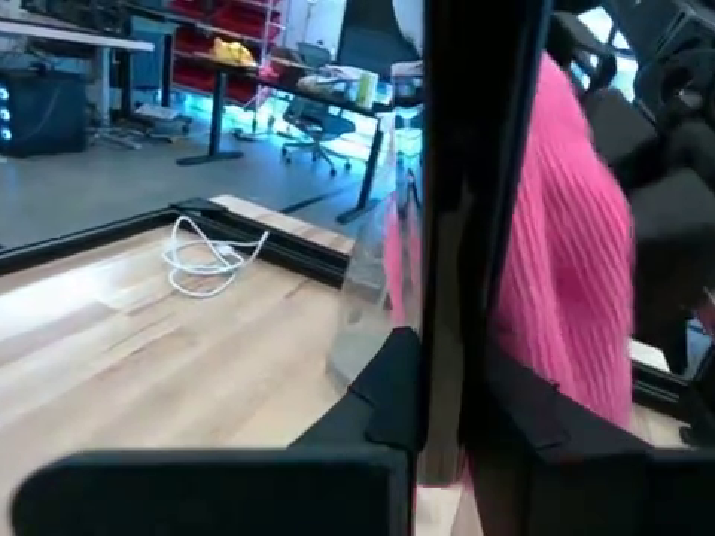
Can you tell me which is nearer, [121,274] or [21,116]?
[121,274]

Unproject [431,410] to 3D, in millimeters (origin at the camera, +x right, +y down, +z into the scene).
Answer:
(13, 26, 85)

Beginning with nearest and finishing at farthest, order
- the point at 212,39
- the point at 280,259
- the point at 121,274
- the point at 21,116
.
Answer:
the point at 121,274 → the point at 280,259 → the point at 21,116 → the point at 212,39

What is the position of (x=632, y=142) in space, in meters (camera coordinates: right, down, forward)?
(0.100, -0.046, 0.167)

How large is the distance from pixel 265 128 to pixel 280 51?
0.746 meters

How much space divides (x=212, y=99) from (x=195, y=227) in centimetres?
450.0

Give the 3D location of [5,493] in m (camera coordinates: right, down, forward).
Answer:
(-0.226, 0.145, 0.324)

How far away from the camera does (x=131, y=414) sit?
407mm

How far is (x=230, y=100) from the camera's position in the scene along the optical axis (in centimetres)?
476.5

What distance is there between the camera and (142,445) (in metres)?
0.378

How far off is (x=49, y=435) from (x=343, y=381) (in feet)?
0.793

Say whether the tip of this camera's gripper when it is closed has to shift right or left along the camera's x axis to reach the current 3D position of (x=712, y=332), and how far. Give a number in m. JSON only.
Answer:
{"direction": "right", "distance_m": 0.093}

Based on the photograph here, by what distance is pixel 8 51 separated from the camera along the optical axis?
12.744 feet

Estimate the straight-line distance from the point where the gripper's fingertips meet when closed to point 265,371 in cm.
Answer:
40.8

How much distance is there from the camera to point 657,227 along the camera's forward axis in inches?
5.53

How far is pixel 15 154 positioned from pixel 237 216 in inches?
151.50

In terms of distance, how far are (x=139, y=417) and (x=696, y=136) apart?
0.420 meters

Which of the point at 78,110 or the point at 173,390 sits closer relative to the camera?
the point at 173,390

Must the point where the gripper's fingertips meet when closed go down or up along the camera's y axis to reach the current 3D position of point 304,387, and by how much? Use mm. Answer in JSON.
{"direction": "down", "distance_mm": 98}

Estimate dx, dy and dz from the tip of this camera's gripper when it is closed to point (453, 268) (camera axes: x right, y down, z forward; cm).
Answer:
(-0.5, -2.0, -3.7)

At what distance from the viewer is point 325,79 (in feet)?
13.543

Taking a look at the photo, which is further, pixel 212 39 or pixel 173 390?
pixel 212 39

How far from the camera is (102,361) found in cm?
46.1

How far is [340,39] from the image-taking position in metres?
4.295

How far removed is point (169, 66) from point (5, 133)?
5.126 feet

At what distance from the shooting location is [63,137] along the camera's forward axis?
13.174 feet

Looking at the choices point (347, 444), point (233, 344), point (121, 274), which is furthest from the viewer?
point (121, 274)
